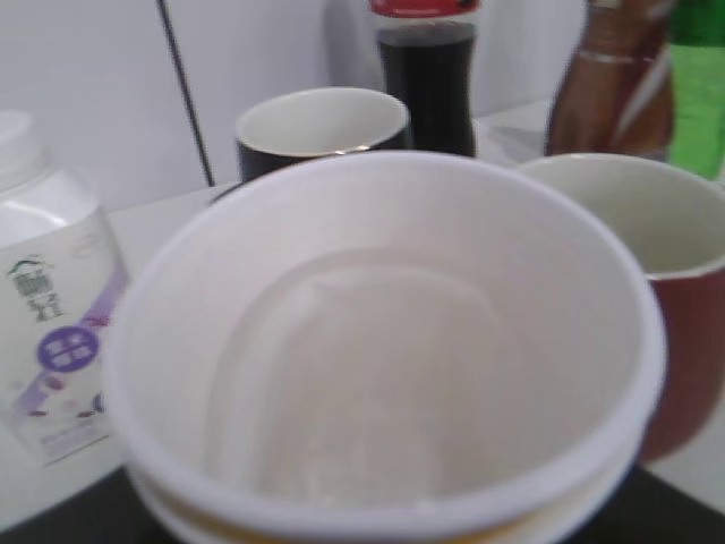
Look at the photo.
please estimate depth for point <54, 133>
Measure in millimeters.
344 mm
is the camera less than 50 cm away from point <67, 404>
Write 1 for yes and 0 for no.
1
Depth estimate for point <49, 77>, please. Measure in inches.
12.9 in
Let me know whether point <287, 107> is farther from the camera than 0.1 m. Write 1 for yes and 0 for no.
1
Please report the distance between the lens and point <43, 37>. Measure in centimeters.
31.6 cm
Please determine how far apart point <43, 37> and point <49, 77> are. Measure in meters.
0.022 m
